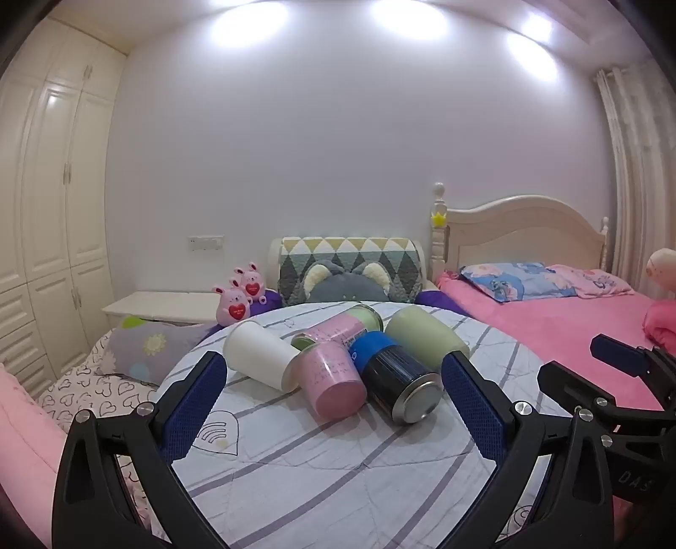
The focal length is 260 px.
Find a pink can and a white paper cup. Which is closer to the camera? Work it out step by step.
Pink can: at (325, 370), depth: about 24.4 cm
White paper cup: at (252, 351), depth: about 27.5 cm
Depths: 24.4 < 27.5
Closer to the camera: pink can
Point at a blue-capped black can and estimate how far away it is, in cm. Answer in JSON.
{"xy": [407, 390], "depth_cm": 21.2}
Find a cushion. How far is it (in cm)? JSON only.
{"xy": [505, 283], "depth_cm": 101.7}
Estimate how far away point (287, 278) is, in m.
1.177
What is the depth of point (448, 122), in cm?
115.0
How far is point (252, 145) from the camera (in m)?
1.232
